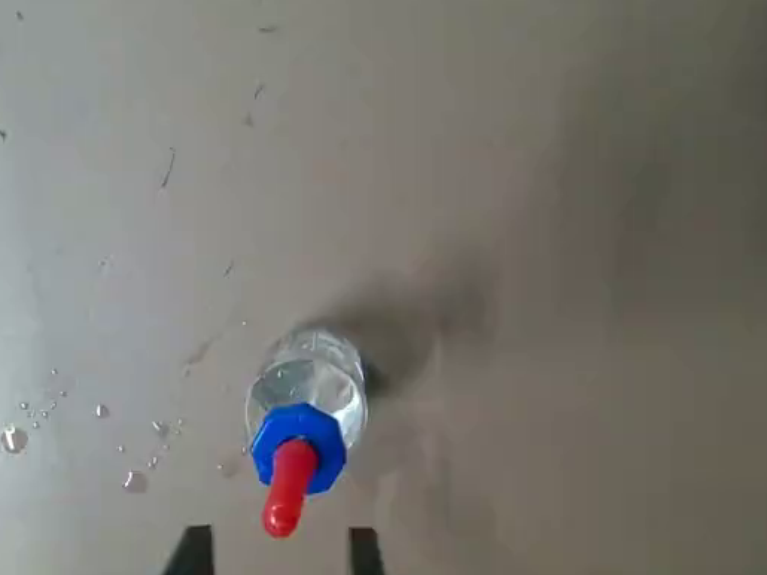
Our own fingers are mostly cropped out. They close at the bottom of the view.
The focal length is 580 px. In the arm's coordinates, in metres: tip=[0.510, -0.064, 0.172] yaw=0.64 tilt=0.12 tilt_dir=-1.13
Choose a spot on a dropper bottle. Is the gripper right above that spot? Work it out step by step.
Dropper bottle: at (306, 411)
Going straight down, the gripper lands at: (290, 499)
Gap right in the picture: about 0.004 m
Gap up in the picture: about 0.017 m
Picture right, in the arm's axes = (cos(yaw), sin(yaw)) = (cos(0.64), sin(0.64)) = (0.802, 0.597)
Picture up, in the arm's axes = (-sin(yaw), cos(yaw)) = (-0.597, 0.802)
Move = gap right * picture right + gap up * picture up = 0.004 * (0.802, 0.597) + 0.017 * (-0.597, 0.802) = (-0.007, 0.016) m
Goal = tip + move = (0.510, -0.064) + (-0.007, 0.016) = (0.503, -0.048) m
Length of the move = sqrt((-0.007)^2 + 0.016^2) = 0.017 m
Lined up (within 0.02 m)? 0.017 < 0.02, so yes
